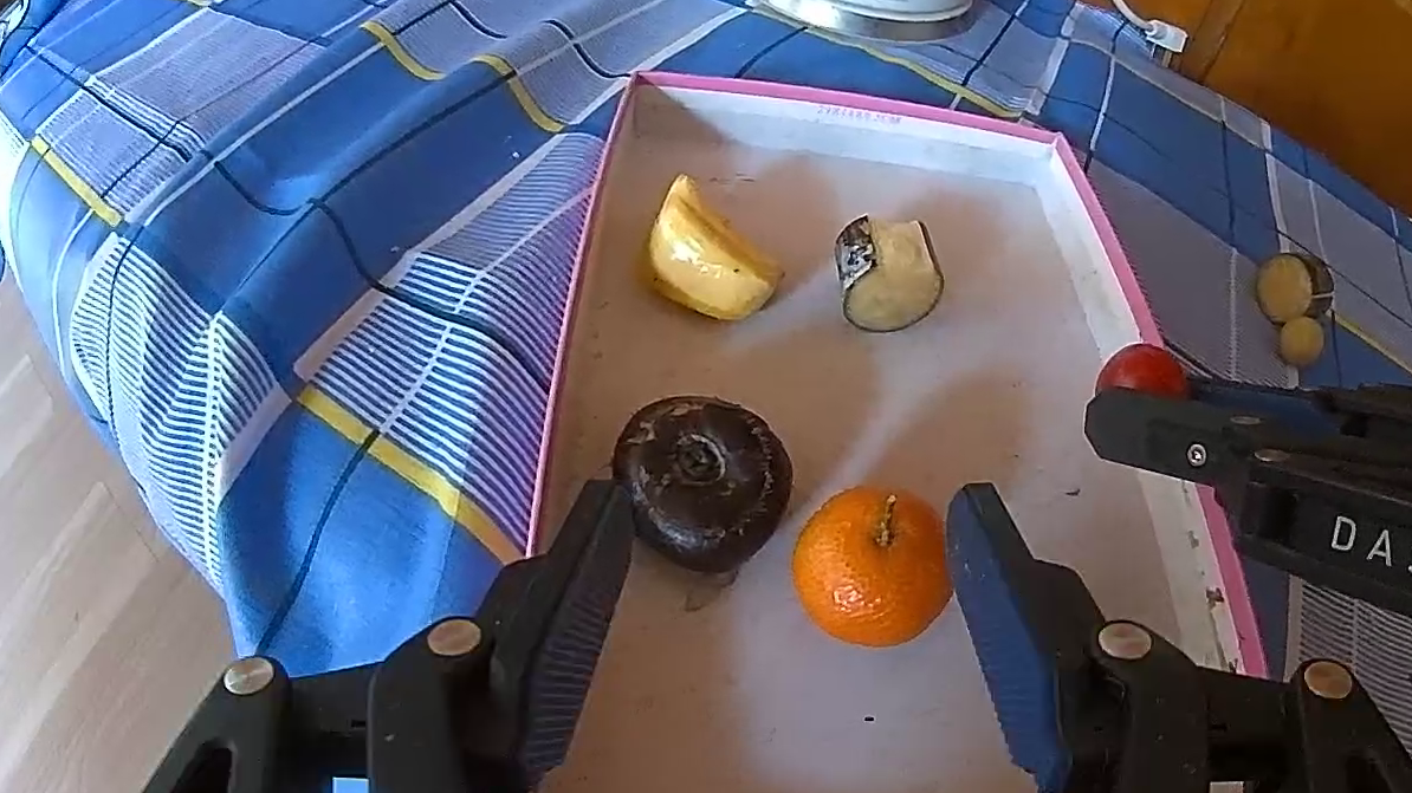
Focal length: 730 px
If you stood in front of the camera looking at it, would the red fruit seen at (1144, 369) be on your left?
Yes

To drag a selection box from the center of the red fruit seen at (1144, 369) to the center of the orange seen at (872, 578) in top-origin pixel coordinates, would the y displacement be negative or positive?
Positive

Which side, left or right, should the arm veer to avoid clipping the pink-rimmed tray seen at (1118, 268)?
Left

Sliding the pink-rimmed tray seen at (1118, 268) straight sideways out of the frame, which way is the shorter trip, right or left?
Right

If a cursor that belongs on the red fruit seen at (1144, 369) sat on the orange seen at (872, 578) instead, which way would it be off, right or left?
Left

